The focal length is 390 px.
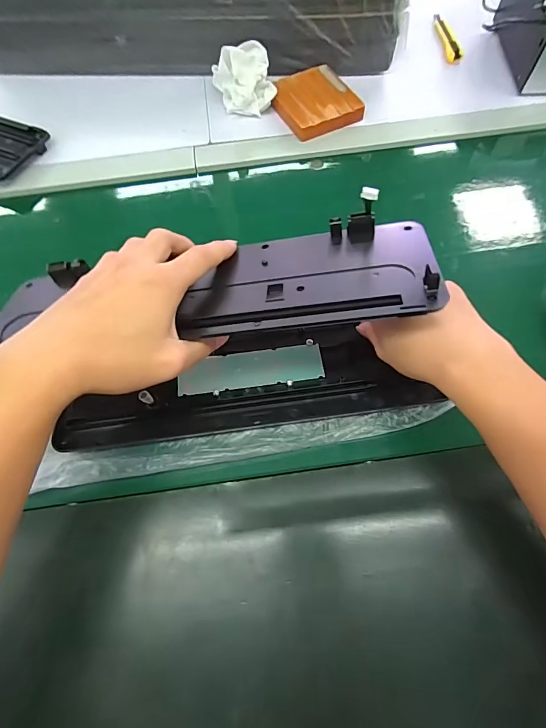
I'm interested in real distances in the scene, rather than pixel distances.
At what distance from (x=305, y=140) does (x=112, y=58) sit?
334 mm

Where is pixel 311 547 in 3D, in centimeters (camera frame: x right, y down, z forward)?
(3.1, 14.8, 31.3)

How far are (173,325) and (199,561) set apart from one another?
0.191 meters

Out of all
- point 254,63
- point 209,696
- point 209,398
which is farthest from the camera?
point 254,63

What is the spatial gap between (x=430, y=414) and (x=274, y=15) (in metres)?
0.555

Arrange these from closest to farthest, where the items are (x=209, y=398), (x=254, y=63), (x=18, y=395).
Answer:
(x=18, y=395), (x=209, y=398), (x=254, y=63)

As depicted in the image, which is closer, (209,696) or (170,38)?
(209,696)

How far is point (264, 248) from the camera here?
32.4 cm

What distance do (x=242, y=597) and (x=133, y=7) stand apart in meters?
0.719

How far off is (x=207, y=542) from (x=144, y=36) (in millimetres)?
672

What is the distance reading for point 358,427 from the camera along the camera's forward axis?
14.07 inches

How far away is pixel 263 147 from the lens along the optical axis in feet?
1.729

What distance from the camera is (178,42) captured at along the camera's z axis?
1.846 ft

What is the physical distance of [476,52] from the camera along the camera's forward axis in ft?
1.984

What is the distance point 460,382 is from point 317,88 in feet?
1.570

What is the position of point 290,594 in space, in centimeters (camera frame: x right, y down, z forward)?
(1.4, 17.8, 30.1)

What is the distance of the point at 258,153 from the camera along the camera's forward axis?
52.7cm

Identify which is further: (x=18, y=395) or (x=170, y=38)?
(x=170, y=38)

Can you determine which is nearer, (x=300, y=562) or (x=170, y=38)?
(x=300, y=562)

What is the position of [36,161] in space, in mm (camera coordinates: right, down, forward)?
(-314, -269, 516)

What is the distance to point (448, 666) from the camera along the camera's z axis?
0.934ft

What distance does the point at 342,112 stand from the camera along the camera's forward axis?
0.517 m

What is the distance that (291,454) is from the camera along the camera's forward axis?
13.53 inches
